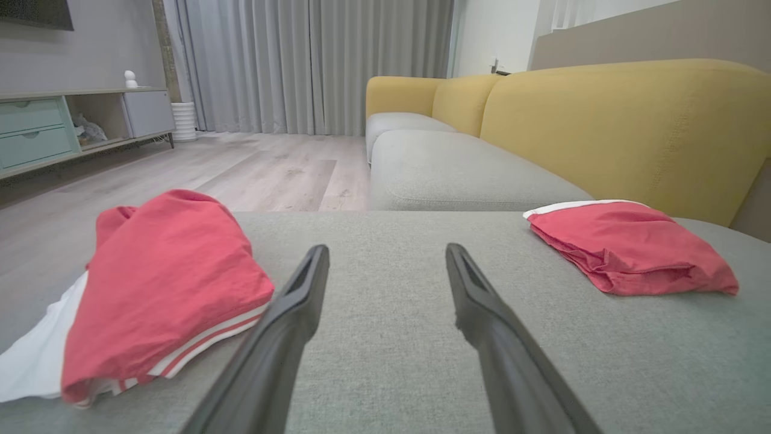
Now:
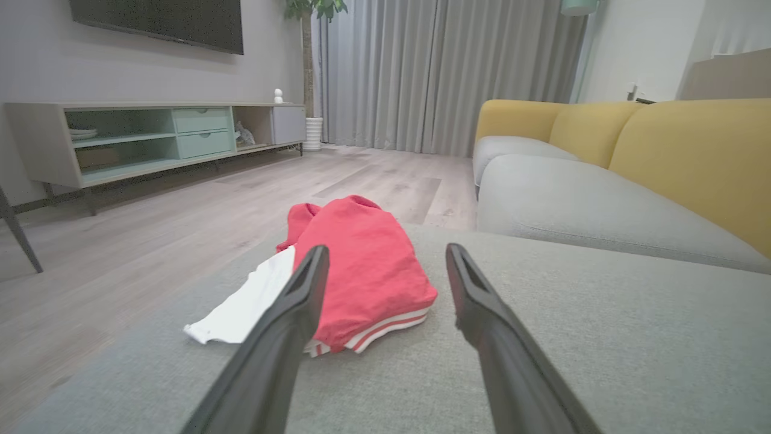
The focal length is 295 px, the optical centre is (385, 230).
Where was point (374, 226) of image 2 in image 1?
[196, 224]
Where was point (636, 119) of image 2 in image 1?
[496, 89]
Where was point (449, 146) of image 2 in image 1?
[343, 125]
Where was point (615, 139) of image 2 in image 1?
[482, 109]
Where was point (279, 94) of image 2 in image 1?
[131, 77]
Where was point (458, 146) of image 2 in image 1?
[352, 125]
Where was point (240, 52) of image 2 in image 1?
[67, 27]
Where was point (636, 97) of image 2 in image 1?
[497, 70]
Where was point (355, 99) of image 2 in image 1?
[232, 80]
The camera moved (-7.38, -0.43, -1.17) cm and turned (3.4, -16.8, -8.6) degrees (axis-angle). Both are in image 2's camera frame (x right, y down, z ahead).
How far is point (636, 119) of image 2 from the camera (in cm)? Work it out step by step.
In image 1: (496, 89)
Lens distortion: too large to triangulate
Depth ≈ 130.9 cm
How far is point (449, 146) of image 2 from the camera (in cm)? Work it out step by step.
In image 1: (343, 125)
Lens distortion: small
With the camera's turn undone = (343, 125) rotated by (-3.4, 16.8, 8.6) degrees = (445, 145)
Shift in x = 445 − 449 = -4 px, too small to triangulate
Depth ≈ 359.6 cm
